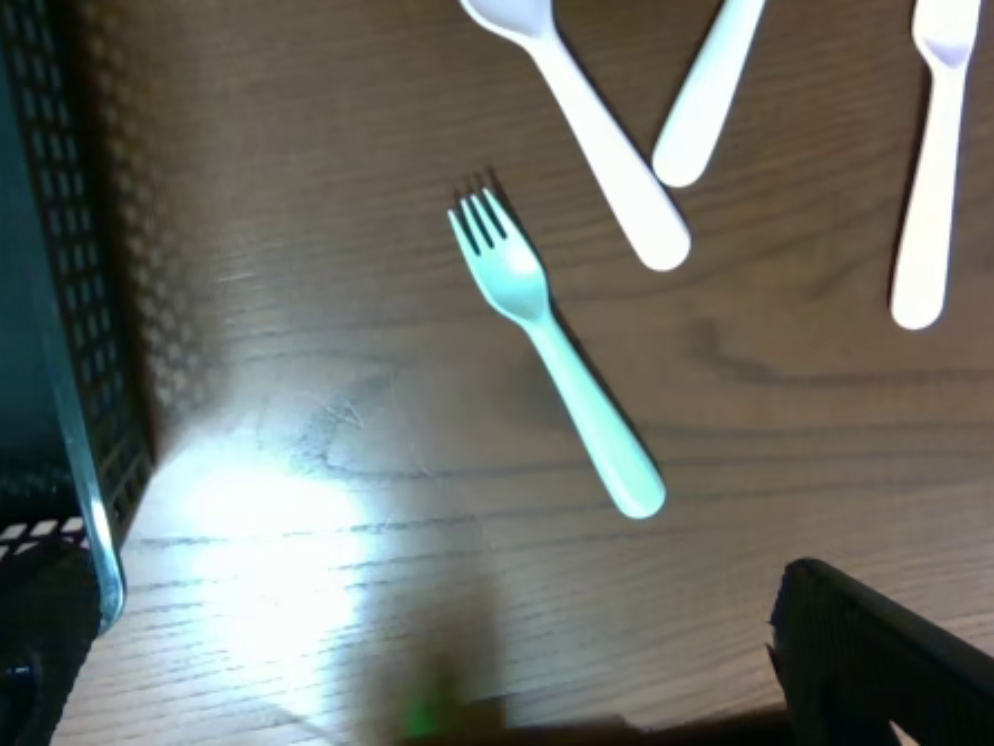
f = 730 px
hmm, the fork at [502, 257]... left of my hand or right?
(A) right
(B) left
A
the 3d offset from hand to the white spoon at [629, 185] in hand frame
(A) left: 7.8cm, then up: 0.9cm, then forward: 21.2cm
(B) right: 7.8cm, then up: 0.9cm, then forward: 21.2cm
B
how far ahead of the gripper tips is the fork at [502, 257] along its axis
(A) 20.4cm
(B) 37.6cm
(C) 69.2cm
A
